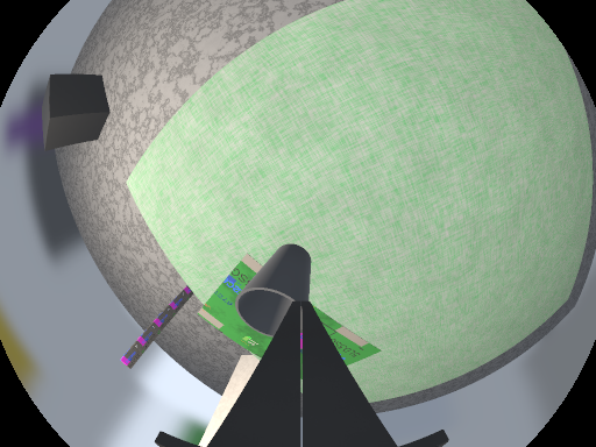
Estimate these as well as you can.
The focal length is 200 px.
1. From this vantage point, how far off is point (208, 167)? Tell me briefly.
260 millimeters.
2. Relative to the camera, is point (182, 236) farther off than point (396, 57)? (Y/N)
Y.
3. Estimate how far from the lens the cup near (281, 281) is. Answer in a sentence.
It's about 188 millimeters away.
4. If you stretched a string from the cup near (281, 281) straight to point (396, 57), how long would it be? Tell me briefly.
Roughly 292 millimeters.
